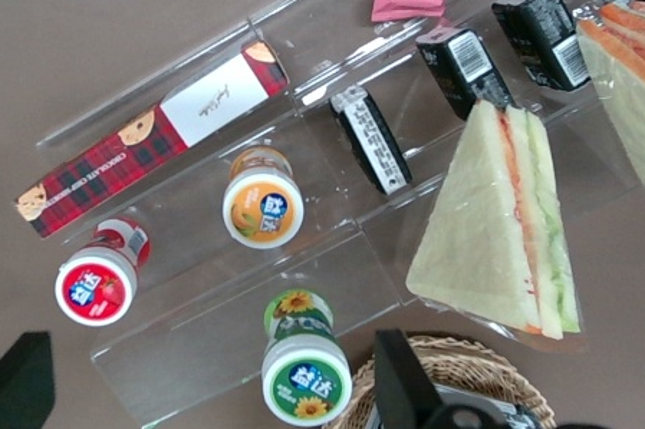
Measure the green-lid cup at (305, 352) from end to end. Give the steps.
Real span ~ 9.1 cm
Edge pixels: (305, 290), (305, 426)
Span in the image = 426 - 290 = 136 px
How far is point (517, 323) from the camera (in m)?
0.296
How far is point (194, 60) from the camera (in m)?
0.525
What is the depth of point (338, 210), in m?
0.526
